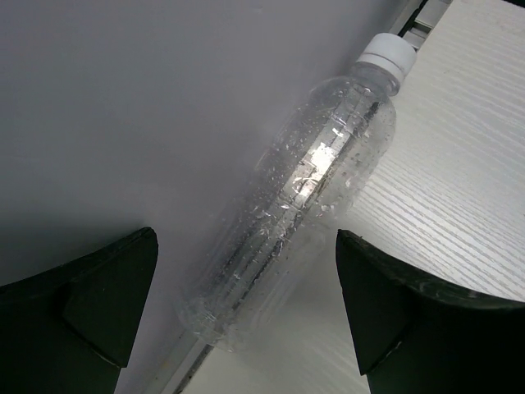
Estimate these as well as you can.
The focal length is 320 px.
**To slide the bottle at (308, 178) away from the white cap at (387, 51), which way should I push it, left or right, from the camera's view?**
Left

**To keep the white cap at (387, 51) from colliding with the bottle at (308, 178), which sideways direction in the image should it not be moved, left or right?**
Left

